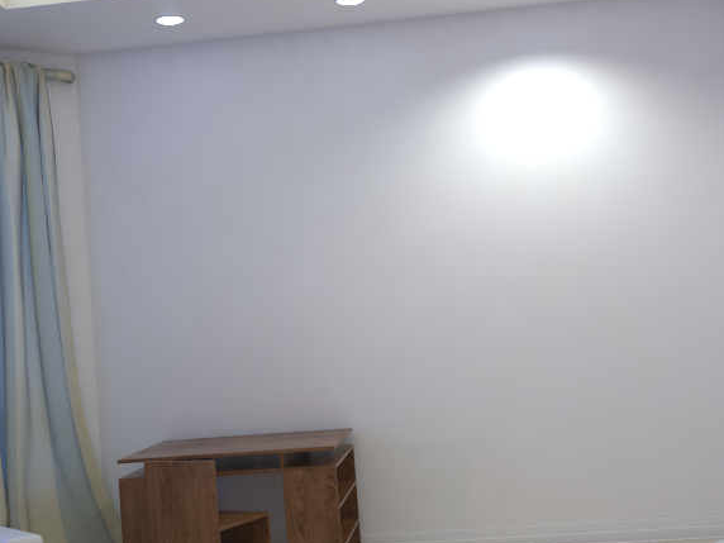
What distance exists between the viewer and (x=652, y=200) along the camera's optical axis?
5184 mm

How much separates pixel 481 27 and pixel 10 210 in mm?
2341

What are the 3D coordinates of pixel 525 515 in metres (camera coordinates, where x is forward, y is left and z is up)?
(5.18, -0.75, -1.12)

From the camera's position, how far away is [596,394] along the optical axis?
5.17 m

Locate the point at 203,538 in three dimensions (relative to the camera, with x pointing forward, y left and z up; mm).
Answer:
(4223, 600, -1008)

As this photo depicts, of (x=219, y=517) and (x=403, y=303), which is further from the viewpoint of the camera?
(x=403, y=303)

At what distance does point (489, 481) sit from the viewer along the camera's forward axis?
17.1ft

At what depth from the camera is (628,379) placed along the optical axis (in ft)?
16.9

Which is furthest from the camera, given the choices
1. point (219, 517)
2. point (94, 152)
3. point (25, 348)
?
point (94, 152)

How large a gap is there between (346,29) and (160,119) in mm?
997

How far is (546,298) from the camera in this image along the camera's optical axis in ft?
17.1

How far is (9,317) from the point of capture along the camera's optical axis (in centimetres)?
501

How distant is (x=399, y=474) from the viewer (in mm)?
5237

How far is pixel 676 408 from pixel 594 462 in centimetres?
45

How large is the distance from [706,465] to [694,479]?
0.08 m

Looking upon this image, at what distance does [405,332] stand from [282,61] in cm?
142

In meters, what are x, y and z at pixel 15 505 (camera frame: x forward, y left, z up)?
(4.93, 1.53, -1.04)

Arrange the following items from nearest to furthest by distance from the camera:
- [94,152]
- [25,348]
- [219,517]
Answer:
[219,517] < [25,348] < [94,152]

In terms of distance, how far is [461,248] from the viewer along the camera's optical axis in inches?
207

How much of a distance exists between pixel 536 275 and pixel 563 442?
2.55 ft

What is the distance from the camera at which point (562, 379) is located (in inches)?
204

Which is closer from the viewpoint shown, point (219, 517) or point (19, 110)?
point (219, 517)

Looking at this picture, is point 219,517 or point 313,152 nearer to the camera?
point 219,517
